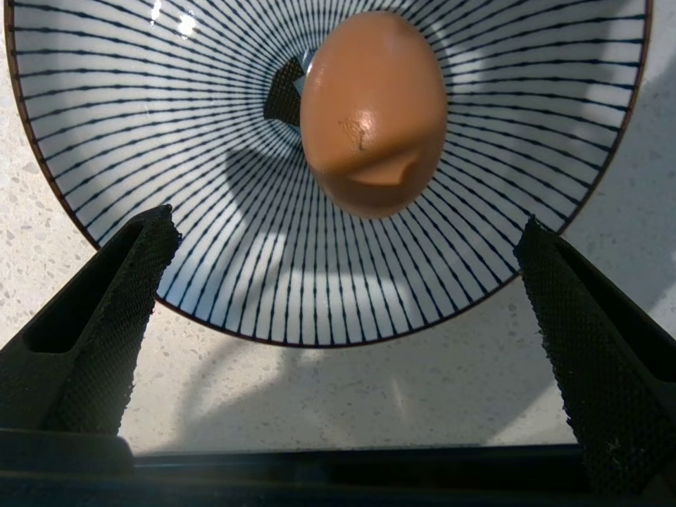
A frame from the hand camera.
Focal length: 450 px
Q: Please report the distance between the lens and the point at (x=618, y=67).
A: about 14.9 cm
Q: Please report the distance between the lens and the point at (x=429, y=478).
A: about 26.2 cm
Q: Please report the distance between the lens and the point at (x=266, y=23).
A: about 14.3 cm
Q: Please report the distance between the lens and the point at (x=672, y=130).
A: about 17.8 cm
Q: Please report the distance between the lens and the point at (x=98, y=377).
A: about 8.0 cm
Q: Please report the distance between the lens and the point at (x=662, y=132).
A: about 17.8 cm
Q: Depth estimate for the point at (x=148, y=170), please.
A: about 15.9 cm
